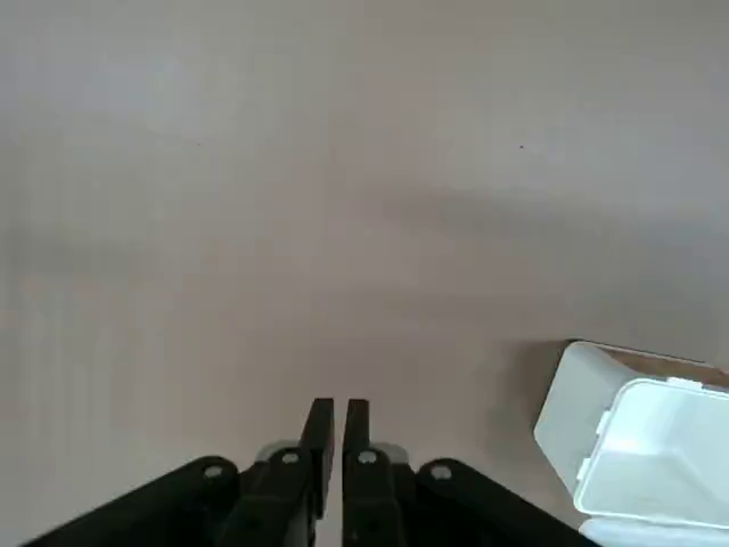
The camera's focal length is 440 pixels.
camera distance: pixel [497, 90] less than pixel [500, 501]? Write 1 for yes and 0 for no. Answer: 0
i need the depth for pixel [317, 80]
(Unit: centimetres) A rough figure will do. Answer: 39 cm
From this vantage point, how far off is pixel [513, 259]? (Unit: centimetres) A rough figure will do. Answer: 46 cm
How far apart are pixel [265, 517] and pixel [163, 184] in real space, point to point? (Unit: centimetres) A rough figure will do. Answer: 38 cm
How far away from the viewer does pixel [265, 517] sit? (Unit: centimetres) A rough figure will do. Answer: 8 cm
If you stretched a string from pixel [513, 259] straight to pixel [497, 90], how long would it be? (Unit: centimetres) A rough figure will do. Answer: 16 cm
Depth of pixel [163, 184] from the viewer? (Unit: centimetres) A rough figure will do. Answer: 40 cm
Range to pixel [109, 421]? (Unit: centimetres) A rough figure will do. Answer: 46 cm
